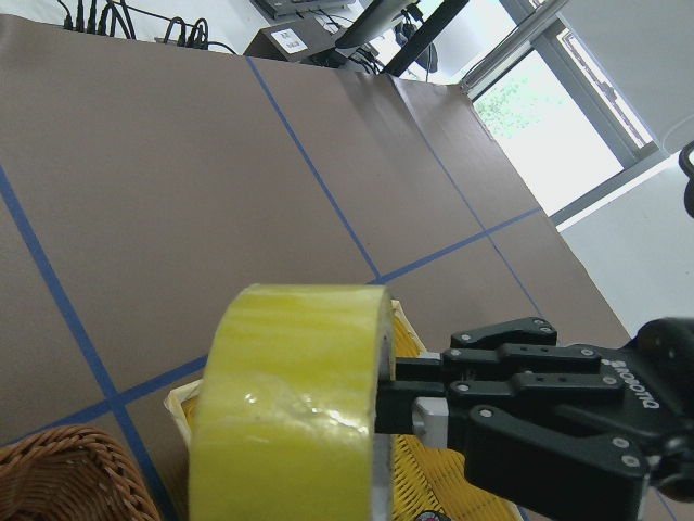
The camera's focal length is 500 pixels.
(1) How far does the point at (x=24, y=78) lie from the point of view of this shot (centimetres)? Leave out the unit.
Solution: 48.7
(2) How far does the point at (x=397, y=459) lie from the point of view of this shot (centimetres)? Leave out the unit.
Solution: 54.0
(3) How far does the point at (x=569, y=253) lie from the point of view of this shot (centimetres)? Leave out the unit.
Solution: 129.4
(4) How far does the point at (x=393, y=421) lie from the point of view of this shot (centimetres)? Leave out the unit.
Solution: 20.7
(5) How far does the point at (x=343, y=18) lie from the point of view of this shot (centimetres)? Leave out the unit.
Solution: 130.0
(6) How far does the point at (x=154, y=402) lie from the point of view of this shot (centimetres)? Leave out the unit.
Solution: 41.5
